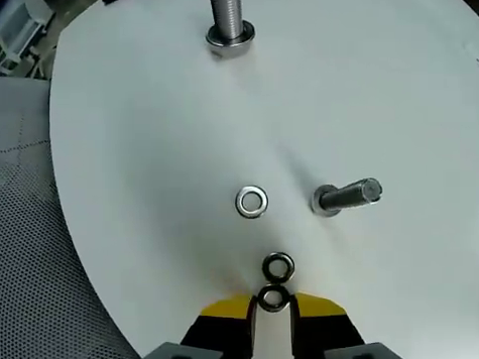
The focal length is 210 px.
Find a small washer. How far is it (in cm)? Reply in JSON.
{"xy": [248, 190], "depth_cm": 12.8}
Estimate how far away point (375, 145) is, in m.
0.13
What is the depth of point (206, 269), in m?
0.12
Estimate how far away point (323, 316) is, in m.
0.08
